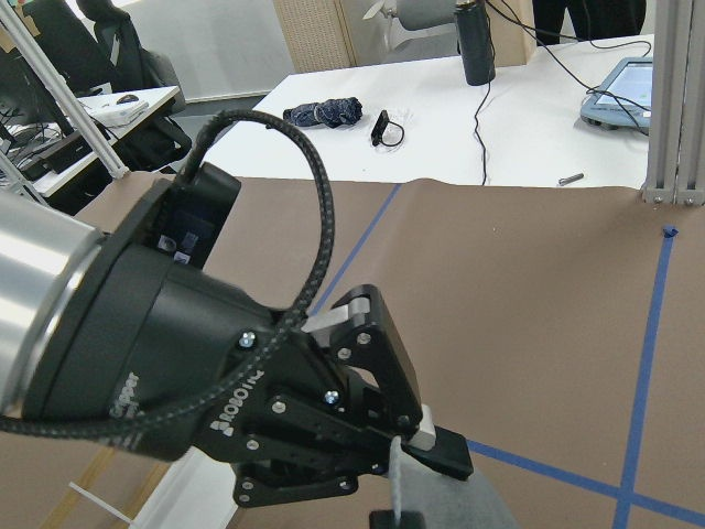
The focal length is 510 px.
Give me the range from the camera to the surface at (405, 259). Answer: From the lens, the surface at (405, 259) is about 0.722 metres away.
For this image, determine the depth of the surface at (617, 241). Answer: In camera coordinates, the surface at (617, 241) has a depth of 0.617 metres.
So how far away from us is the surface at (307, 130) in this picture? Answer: In camera coordinates, the surface at (307, 130) has a depth of 1.367 metres.
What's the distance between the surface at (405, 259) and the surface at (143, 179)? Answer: Taking depth into account, the surface at (405, 259) and the surface at (143, 179) are 0.793 metres apart.
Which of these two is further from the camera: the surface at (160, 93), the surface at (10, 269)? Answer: Between the surface at (160, 93) and the surface at (10, 269), the greater distance from the camera belongs to the surface at (160, 93).
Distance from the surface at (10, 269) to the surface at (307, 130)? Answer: The distance separating the surface at (307, 130) and the surface at (10, 269) is roughly 1.243 metres.
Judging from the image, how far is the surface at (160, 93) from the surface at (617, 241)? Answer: The distance separating the surface at (160, 93) and the surface at (617, 241) is roughly 1.979 metres.
